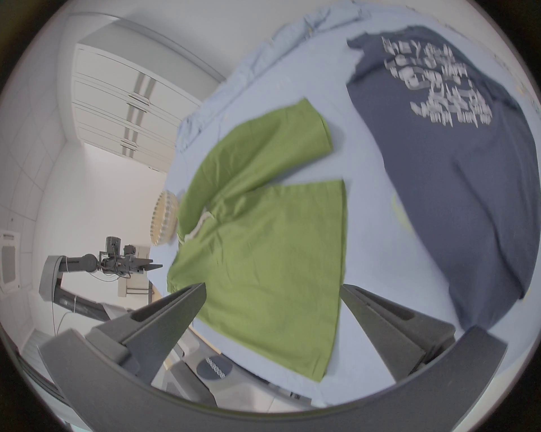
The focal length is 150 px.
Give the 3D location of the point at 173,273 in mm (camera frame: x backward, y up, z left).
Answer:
(-378, -176, 295)

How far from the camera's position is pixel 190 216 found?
1.172ft

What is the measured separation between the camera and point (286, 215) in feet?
0.711

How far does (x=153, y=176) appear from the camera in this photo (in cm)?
201.3

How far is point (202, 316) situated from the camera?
0.904 ft

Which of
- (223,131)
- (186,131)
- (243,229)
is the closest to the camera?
(243,229)

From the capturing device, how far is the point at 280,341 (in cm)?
17.6

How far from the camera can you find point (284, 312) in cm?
18.7

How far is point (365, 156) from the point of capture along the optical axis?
167mm

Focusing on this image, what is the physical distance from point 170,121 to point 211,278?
5.522ft

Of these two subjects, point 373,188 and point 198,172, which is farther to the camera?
point 198,172

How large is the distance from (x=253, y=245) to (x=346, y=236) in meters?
0.149

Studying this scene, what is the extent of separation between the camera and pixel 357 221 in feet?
0.525

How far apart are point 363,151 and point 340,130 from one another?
2.27 inches

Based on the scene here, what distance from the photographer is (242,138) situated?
29.6 cm

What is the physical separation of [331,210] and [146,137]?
214.8 centimetres

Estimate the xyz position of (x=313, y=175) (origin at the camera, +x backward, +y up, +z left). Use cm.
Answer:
(-21.3, 6.2, -6.7)

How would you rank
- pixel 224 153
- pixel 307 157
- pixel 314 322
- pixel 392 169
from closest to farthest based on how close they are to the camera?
1. pixel 392 169
2. pixel 314 322
3. pixel 307 157
4. pixel 224 153

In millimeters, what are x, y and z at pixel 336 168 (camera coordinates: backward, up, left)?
(-192, 68, -95)

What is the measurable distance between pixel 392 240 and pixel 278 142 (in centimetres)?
25.5

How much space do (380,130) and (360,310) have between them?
216mm

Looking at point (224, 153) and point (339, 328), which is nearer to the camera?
point (339, 328)

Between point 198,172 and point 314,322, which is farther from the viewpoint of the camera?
point 198,172
